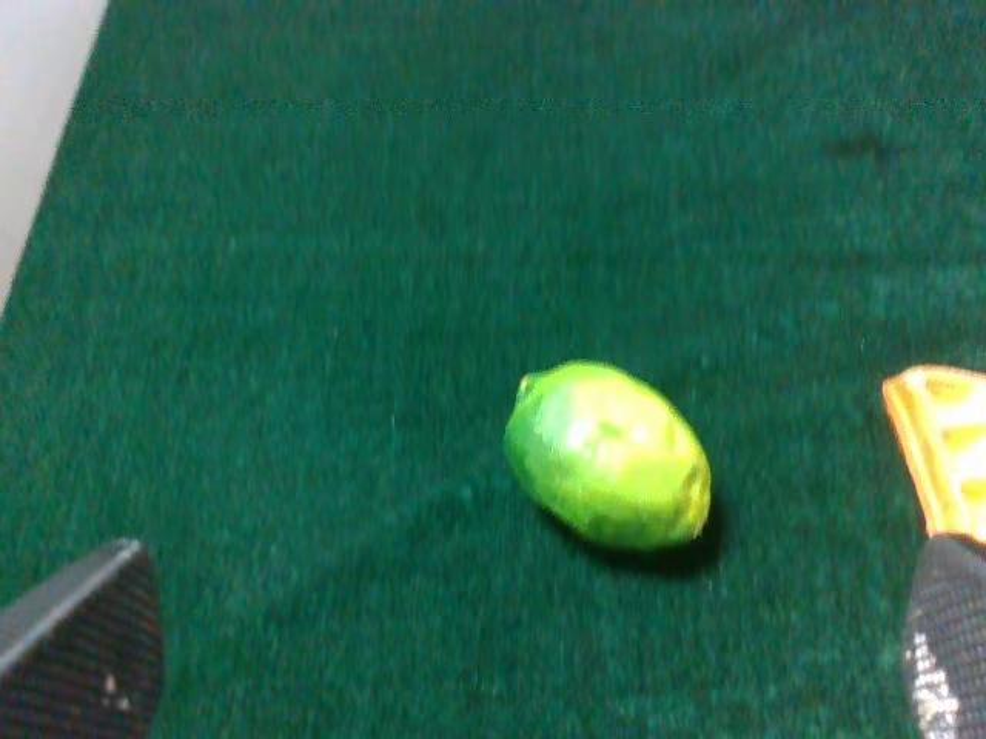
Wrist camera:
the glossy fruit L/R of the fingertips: right
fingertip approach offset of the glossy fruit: 19.8 cm
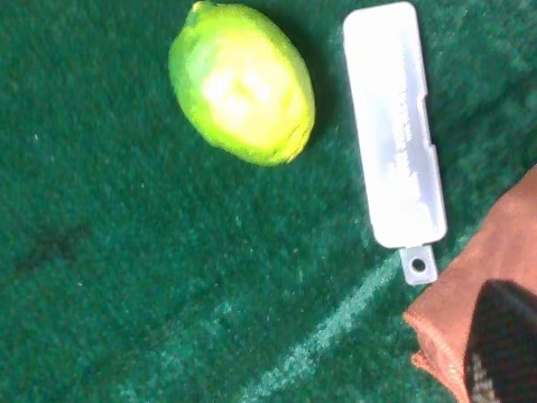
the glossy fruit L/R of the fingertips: right
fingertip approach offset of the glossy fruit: 20.3 cm
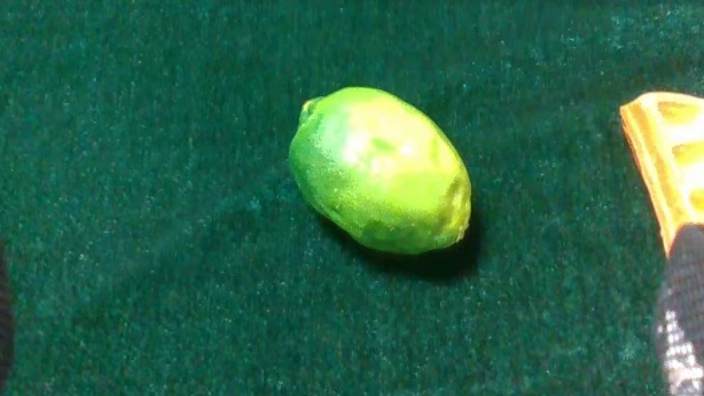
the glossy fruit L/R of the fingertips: right
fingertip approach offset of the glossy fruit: 18.9 cm
